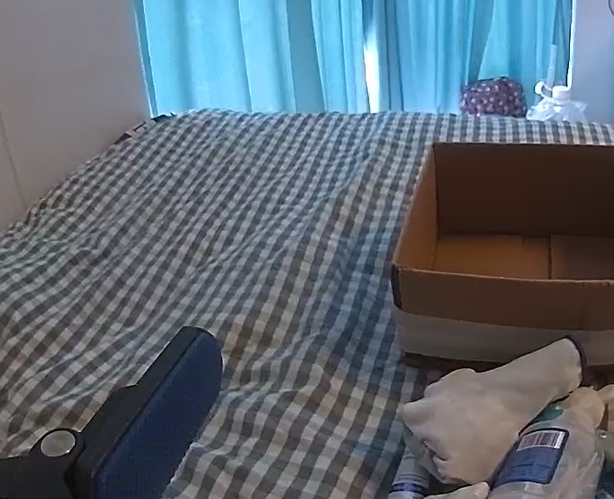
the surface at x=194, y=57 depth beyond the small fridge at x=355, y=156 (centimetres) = not in the image
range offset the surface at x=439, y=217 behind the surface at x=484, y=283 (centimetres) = 19
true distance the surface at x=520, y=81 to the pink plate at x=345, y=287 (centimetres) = not in view
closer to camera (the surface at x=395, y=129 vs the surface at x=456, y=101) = surface at x=395, y=129
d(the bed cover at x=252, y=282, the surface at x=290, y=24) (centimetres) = 123
